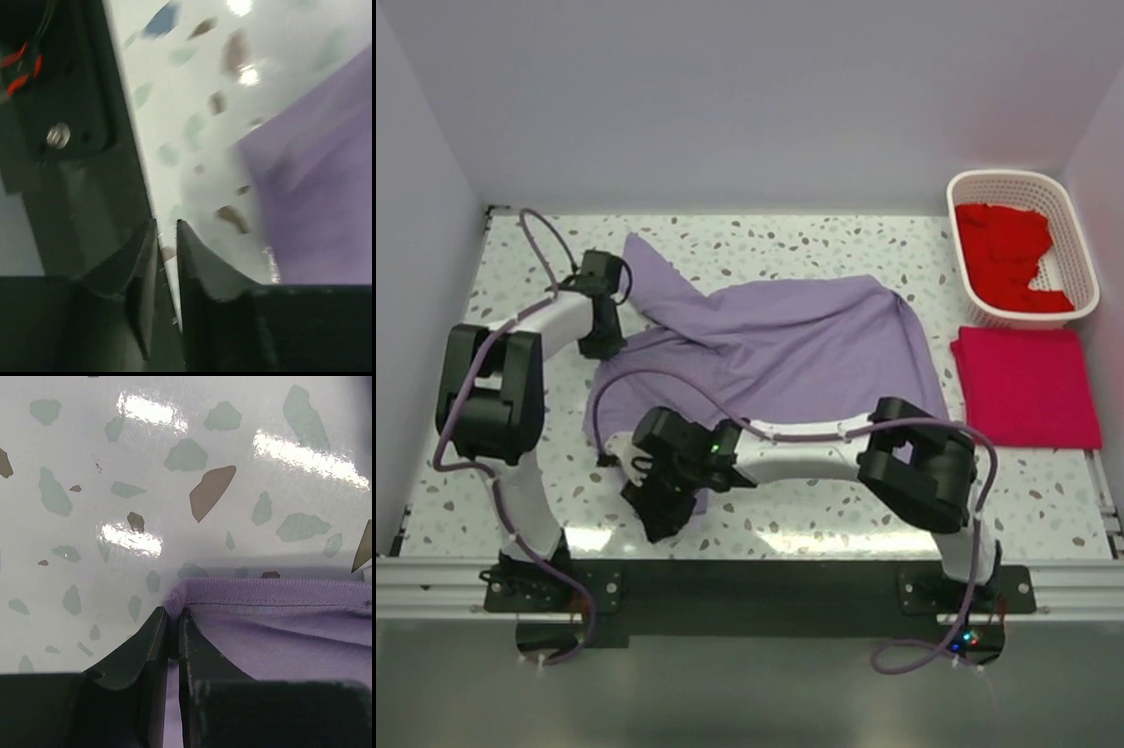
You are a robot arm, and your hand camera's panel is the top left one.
In the left-right direction, the lavender cloth near 332,201 is displaced from the claw by 7.6 cm to the right.
